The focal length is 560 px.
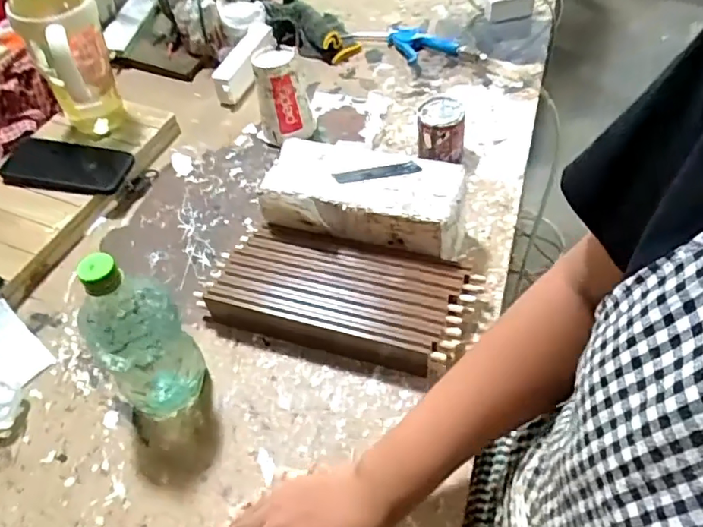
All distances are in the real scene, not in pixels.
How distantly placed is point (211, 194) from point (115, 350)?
391 millimetres

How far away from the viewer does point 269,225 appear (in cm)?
68.6

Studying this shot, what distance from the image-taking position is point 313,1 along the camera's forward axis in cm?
134.1

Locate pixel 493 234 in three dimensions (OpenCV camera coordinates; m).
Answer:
(0.182, -0.037, 0.715)

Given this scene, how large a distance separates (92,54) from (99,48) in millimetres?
30

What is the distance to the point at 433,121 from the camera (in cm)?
77.3

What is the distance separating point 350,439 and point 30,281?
46.9 cm

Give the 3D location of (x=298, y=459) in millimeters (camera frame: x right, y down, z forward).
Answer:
(-52, 192, 549)

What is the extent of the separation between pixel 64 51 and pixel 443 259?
0.560m

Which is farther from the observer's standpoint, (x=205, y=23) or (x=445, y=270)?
(x=205, y=23)

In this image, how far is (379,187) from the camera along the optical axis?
63.1 centimetres

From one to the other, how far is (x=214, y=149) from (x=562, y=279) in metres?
0.652

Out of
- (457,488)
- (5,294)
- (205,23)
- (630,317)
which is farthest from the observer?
(205,23)

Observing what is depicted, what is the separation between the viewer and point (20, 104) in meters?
0.899

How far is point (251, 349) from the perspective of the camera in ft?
2.087

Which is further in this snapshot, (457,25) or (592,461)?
(457,25)

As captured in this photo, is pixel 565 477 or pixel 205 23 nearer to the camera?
pixel 565 477

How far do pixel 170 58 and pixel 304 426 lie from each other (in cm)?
85.3

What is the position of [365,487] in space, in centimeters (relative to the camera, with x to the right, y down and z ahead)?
(1.1, 17.9, 44.7)

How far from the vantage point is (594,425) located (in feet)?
0.838

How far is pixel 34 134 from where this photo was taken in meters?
0.878

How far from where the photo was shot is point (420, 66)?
3.305ft

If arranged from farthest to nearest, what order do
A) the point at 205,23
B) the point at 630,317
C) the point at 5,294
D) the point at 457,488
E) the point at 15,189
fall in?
the point at 205,23
the point at 15,189
the point at 5,294
the point at 457,488
the point at 630,317
